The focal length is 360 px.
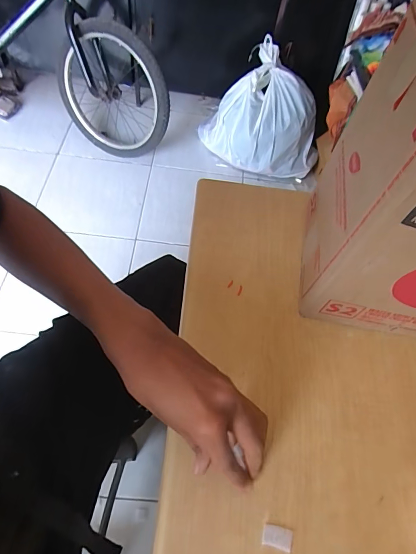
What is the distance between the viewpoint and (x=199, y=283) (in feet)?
1.33

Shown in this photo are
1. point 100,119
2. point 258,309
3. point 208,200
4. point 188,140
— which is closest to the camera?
point 258,309

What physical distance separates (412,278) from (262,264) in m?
0.16

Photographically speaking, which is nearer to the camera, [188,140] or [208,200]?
[208,200]

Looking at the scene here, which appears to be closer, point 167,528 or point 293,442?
point 167,528

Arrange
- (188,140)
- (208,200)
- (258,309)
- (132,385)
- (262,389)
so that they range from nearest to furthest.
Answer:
(132,385) < (262,389) < (258,309) < (208,200) < (188,140)

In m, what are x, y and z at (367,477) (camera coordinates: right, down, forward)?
(0.142, 0.178, 0.327)

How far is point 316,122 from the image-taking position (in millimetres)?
1357

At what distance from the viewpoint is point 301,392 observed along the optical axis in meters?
0.36

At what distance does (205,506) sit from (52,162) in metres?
1.55

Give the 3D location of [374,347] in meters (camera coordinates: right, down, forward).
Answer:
(0.179, 0.075, 0.389)

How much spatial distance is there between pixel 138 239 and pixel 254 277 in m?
0.99

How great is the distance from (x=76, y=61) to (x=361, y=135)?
4.307ft

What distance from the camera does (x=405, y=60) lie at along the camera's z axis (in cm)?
25.2

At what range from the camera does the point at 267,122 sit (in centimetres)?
133.9

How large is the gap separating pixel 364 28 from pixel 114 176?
1065 millimetres

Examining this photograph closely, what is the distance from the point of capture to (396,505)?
31.7cm

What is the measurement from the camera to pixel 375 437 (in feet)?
1.13

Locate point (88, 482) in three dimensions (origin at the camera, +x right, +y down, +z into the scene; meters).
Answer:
(-0.160, 0.274, 0.485)

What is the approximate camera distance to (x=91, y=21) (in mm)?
1173

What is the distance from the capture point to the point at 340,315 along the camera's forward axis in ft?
1.24

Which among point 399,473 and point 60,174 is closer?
point 399,473

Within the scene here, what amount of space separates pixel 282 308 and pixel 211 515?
0.20 metres
